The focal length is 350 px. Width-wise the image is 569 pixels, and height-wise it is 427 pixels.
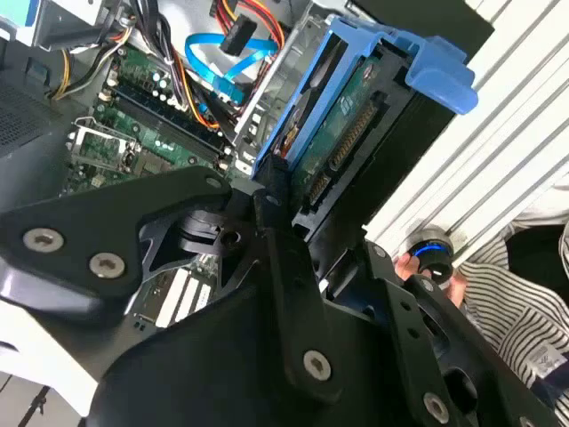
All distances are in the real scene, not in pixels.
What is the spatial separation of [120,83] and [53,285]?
1.372 feet

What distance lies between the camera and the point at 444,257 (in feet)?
1.608

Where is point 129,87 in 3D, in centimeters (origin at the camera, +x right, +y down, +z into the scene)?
(-18.2, -14.7, 41.5)

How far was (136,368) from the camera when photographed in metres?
0.056

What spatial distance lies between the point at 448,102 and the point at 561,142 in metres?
0.451

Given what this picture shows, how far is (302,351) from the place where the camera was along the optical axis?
0.065 m

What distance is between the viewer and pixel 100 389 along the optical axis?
5.3cm

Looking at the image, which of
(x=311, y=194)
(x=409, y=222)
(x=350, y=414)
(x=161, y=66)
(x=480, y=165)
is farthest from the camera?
(x=409, y=222)

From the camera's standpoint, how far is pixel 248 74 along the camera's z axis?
406 mm

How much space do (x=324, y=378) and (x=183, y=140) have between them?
42.6 centimetres

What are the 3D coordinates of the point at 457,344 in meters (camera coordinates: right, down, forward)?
(0.049, 0.038, 0.099)

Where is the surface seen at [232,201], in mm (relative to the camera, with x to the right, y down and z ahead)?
(-16, -3, 114)

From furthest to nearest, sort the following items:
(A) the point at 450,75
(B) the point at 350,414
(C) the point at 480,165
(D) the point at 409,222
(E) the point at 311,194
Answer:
(D) the point at 409,222 > (C) the point at 480,165 > (E) the point at 311,194 > (A) the point at 450,75 > (B) the point at 350,414

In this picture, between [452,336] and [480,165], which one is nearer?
[452,336]

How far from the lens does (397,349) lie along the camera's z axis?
0.252ft

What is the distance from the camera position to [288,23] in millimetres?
372

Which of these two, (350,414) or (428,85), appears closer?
(350,414)

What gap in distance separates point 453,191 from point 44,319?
50.0 cm

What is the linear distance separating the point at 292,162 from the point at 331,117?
0.026 metres

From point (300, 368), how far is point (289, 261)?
1.17 inches

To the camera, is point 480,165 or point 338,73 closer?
point 338,73

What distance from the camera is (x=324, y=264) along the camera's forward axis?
0.136 meters

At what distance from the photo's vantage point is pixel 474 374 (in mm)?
91
